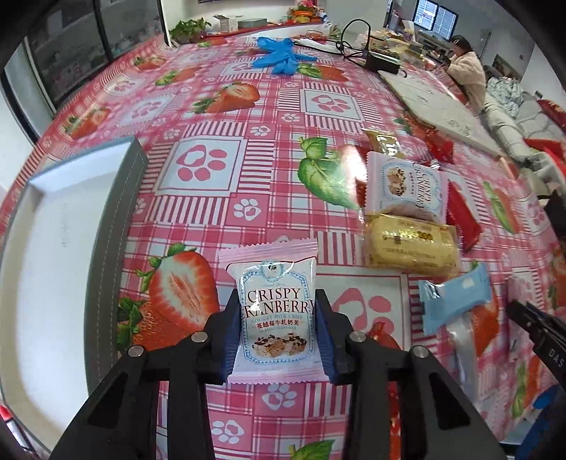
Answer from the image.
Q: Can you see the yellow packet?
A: Yes.
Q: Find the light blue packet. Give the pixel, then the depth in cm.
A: (456, 299), 11.2 cm
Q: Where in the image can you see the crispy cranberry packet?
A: (276, 311)
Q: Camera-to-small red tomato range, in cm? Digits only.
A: No small red tomato visible.
